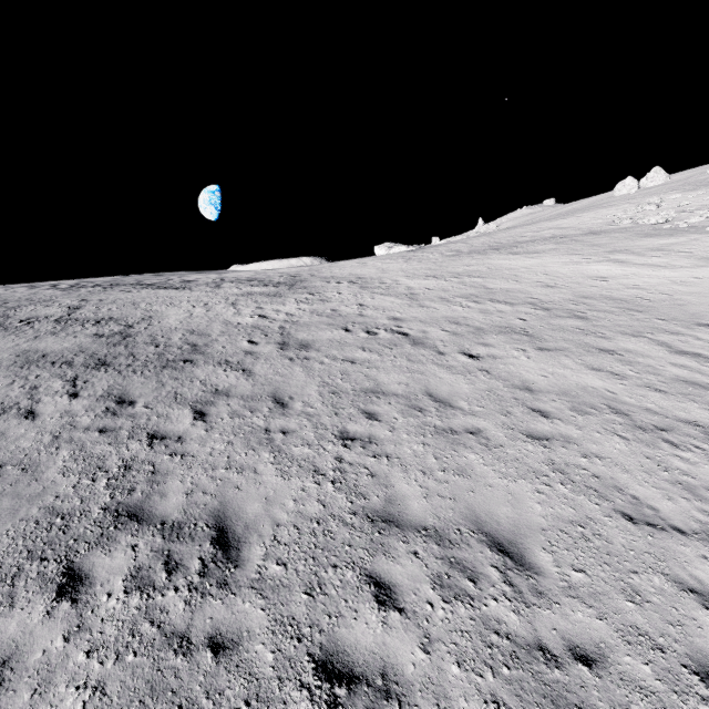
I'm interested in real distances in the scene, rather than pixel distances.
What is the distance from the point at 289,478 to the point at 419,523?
8.05 feet

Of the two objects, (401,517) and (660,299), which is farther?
(660,299)

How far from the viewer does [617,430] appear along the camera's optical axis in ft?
25.4

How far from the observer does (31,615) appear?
4.35 meters

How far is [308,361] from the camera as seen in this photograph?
37.9 feet

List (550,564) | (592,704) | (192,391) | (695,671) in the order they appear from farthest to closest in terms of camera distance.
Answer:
(192,391)
(550,564)
(695,671)
(592,704)

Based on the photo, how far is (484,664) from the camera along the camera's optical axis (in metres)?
3.93

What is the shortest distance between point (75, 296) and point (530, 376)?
103 ft

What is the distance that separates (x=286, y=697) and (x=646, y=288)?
1972 centimetres

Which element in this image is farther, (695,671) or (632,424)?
(632,424)

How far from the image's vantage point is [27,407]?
9.10 m

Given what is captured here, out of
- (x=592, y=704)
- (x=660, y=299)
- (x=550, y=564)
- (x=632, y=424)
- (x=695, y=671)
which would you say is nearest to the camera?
(x=592, y=704)

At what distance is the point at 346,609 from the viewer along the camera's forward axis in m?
4.44

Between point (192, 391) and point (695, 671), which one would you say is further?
point (192, 391)

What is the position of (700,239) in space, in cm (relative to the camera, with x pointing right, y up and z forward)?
(2029, 672, 2078)

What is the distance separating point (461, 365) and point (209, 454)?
7461 millimetres

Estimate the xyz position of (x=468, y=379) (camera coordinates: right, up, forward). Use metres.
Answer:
(3.23, -0.71, 10.07)

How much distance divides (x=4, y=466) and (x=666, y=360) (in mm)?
16536

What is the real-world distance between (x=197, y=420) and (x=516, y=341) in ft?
34.0

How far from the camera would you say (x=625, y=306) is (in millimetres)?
14586

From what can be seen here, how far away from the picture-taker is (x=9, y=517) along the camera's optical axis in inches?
225

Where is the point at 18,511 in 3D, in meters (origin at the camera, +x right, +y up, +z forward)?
(-5.55, -2.59, 5.86)

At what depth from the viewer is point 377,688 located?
3719 mm
